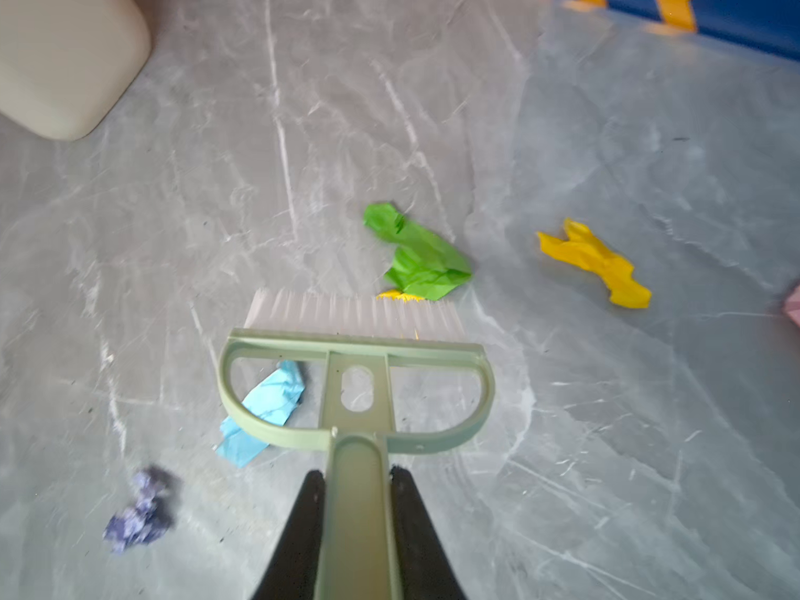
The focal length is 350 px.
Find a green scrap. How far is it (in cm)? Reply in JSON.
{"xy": [431, 269], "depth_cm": 29.1}
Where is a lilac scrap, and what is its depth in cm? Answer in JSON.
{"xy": [141, 524], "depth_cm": 26.9}
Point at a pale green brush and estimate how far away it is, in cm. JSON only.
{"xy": [371, 334], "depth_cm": 12.0}
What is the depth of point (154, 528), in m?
0.274
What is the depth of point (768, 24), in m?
0.304
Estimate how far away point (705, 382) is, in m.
0.246
